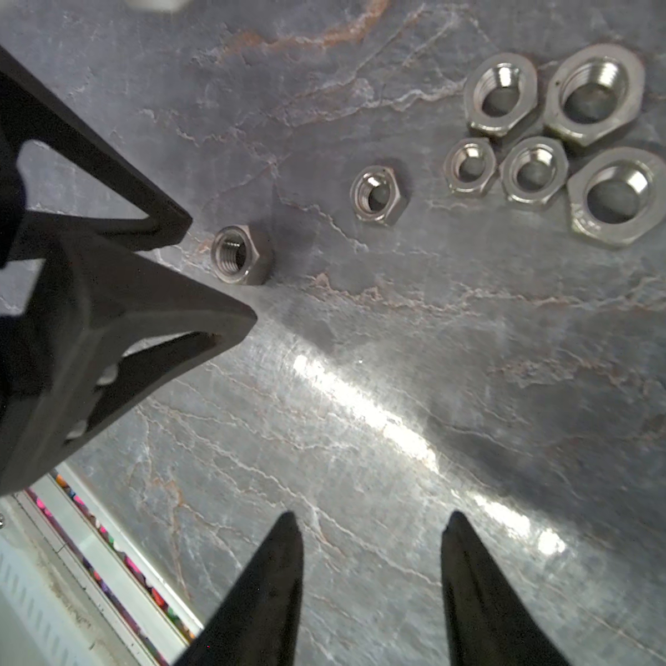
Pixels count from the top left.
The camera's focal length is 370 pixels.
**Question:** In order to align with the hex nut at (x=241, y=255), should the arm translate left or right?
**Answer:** left

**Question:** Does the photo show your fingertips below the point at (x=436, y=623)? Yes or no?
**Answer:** no

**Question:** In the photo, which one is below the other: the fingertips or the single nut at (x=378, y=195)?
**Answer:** the fingertips

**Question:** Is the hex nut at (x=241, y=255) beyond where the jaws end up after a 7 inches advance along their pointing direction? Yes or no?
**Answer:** no

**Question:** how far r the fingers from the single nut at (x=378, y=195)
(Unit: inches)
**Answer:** 4.2

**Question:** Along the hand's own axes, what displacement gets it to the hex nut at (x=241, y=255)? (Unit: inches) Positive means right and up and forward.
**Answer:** -2.2, 1.6, 3.8

